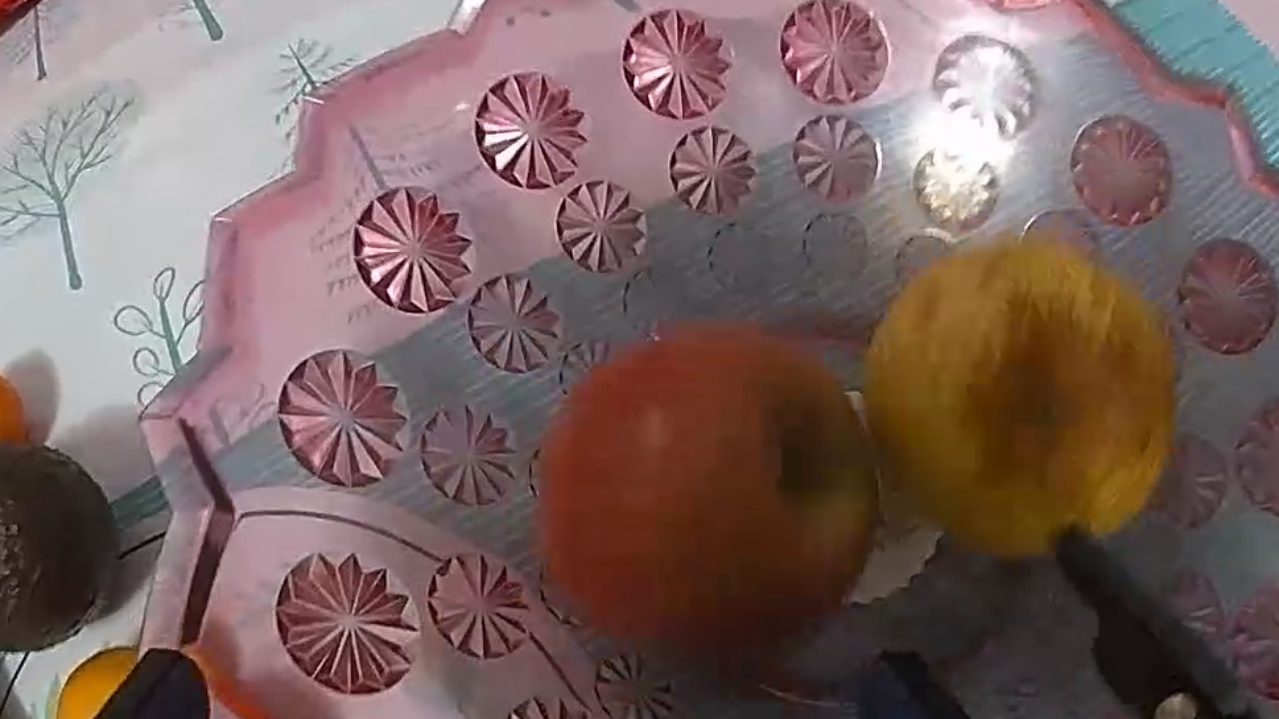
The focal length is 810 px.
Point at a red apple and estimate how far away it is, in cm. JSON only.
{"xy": [708, 507], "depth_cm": 13.1}
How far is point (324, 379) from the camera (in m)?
0.165
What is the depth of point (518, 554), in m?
0.178
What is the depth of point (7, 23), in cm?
35.1
